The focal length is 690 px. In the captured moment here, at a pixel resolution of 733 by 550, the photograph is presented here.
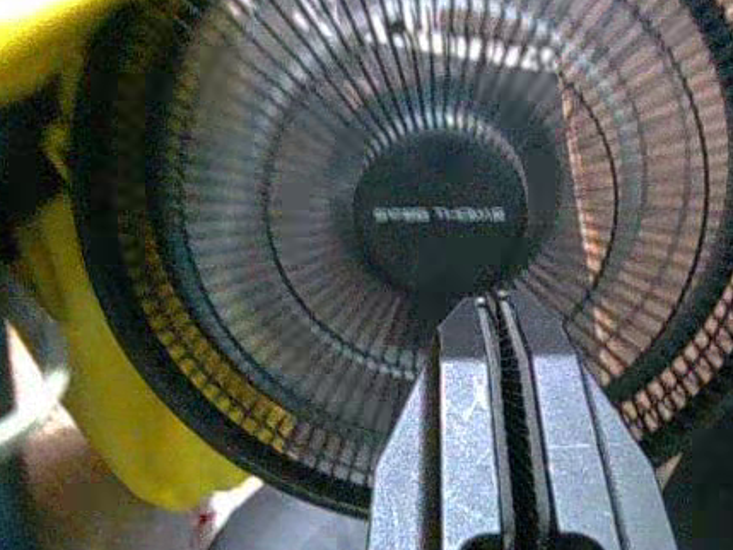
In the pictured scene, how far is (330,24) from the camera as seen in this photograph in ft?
1.05

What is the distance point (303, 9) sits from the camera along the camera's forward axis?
1.044ft

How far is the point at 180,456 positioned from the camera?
0.47m

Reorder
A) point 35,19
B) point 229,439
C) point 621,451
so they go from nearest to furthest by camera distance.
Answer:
point 621,451 < point 35,19 < point 229,439

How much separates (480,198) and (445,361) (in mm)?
252

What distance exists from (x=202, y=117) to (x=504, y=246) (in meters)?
0.16

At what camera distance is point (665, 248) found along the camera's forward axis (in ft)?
1.15

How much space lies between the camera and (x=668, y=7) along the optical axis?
0.30 meters

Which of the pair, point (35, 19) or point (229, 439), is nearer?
point (35, 19)

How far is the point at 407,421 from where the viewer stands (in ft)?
0.27

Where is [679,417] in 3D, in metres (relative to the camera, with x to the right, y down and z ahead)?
(0.169, 0.077, 0.366)

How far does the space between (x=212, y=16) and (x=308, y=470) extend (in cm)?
23.7

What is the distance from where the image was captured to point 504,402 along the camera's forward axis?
83 millimetres

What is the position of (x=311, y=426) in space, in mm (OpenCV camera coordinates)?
(-28, 78, 366)

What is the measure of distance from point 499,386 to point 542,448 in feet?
0.03

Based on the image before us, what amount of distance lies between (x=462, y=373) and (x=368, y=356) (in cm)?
24.9

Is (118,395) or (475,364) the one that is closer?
(475,364)

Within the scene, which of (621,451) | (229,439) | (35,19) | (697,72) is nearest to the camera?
(621,451)

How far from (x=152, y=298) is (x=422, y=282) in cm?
14.2

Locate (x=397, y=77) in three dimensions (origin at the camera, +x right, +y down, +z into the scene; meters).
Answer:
(0.015, -0.094, 0.324)

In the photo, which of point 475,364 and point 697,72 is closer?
point 475,364

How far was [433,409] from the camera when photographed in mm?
83

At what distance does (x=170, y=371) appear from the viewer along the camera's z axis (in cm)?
37.8
